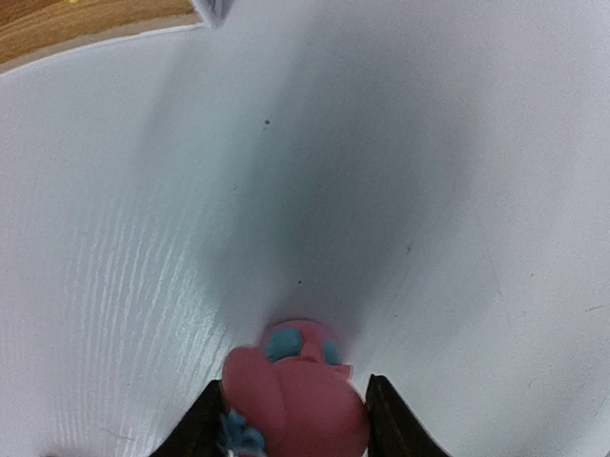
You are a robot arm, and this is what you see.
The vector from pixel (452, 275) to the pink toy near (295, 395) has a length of 0.08 m.
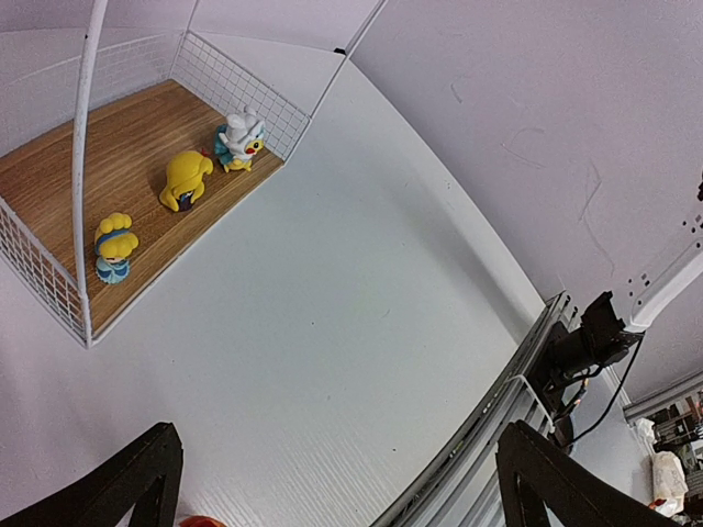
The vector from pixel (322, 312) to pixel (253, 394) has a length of 0.11 m.
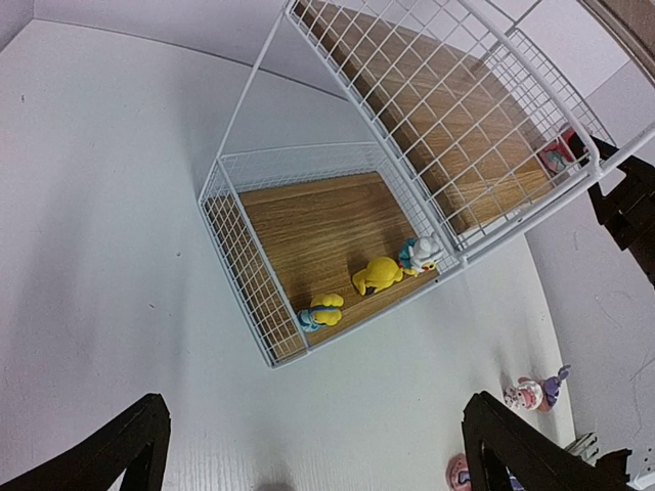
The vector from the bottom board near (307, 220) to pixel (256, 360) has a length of 0.18 m.
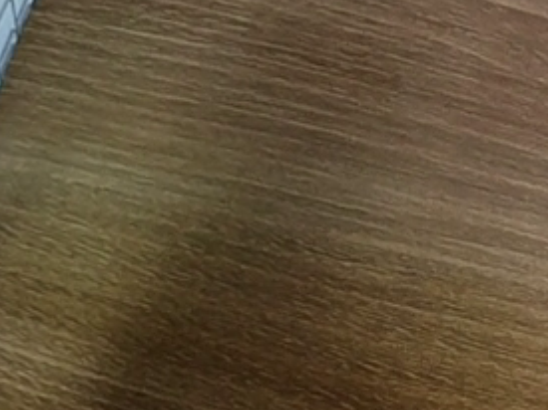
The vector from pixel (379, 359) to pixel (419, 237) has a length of 0.03 m.
